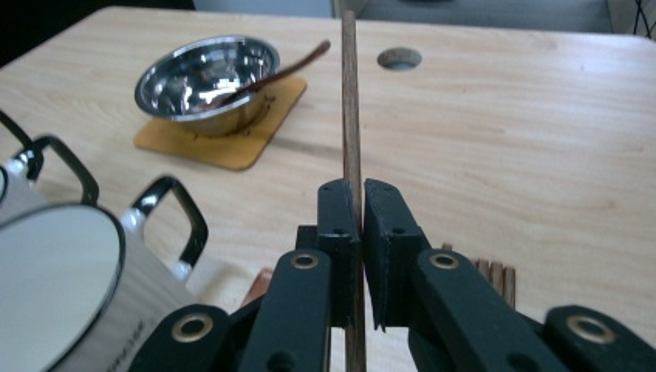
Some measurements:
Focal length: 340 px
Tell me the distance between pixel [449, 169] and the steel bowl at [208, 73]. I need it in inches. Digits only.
10
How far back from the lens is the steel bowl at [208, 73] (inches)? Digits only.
14
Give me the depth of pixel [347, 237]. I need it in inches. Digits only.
3
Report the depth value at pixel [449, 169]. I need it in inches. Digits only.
11
